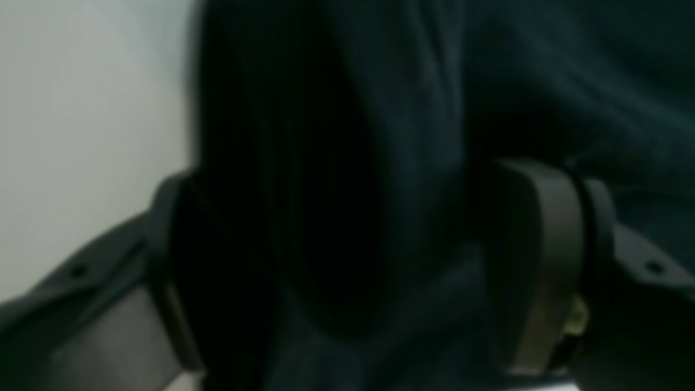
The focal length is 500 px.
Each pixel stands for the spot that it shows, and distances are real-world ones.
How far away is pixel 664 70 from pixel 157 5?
0.137 metres

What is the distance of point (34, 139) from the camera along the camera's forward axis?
0.121 m

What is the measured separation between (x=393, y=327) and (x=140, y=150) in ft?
0.257

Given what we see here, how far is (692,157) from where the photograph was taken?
0.143 m

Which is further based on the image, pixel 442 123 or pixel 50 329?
pixel 442 123

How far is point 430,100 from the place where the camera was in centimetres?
11.3

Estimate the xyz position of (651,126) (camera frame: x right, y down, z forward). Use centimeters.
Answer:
(8.7, -2.0, 13.8)

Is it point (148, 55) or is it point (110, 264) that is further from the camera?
point (148, 55)

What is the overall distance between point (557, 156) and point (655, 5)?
1.92 inches

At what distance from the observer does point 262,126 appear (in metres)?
0.112

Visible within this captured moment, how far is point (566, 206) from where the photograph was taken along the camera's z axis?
0.083 metres

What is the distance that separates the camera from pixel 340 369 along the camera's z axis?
0.132m

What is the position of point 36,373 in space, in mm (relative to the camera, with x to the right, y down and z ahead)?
(-39, 23, 64)

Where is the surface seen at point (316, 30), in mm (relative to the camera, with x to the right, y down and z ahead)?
(-6, -35, 108)

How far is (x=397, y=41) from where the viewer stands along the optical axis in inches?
4.30

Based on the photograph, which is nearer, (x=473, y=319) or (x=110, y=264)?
(x=110, y=264)

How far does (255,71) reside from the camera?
0.111m

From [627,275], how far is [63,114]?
12.3cm

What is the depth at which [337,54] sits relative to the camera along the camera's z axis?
0.356ft

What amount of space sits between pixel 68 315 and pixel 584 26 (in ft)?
0.438
